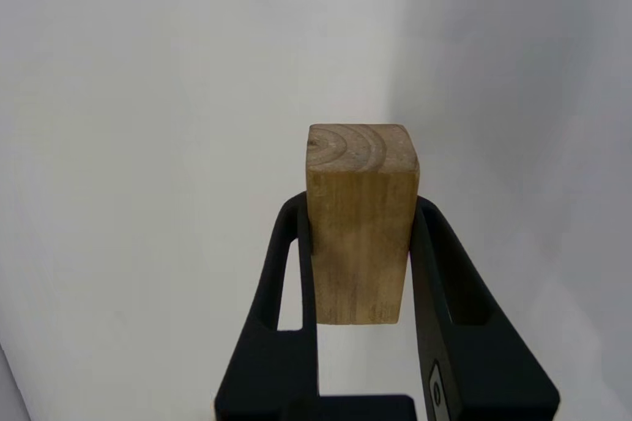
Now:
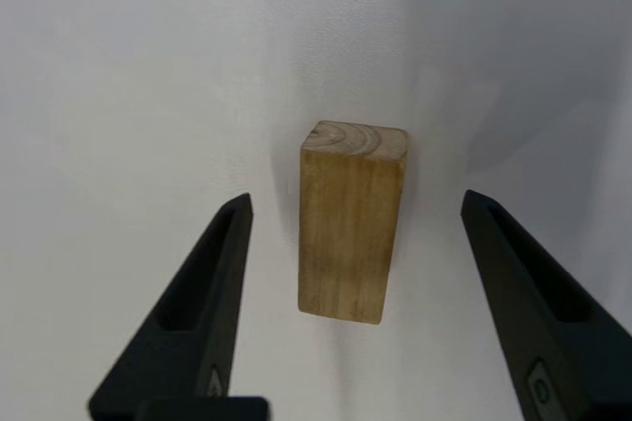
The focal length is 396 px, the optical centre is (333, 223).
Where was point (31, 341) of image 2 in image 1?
[103, 158]
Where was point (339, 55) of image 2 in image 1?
out of view
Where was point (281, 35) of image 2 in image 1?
out of view
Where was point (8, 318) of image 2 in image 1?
[90, 133]
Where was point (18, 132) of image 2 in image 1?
out of view
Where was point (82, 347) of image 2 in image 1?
[149, 167]
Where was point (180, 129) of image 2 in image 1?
out of view
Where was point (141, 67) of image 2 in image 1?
out of view
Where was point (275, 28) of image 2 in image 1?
out of view
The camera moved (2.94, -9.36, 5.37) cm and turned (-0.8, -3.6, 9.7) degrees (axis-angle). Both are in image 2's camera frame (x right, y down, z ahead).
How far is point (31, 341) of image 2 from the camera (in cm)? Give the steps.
Match in image 1: (103, 158)
Lens distortion: small
Without the rotation = (103, 158) rotated by (0.8, 3.6, -9.7) degrees = (127, 191)
Disparity in y = 191 - 341 = -150 px
Pixels from centre = 191 - 223 = -32 px
Depth = (focal length * move down - pixels from centre * move ahead) / disparity = (396 * (-9.36) - (-32) * 5.37) / (-150) = (-3706.56 - (-171.84)) / (-150) = -3534.72 / (-150) = 23.6 cm
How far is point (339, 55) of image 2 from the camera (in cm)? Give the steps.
Match in image 1: out of view, so can't triangulate
Depth by eye ~ 12.1 cm
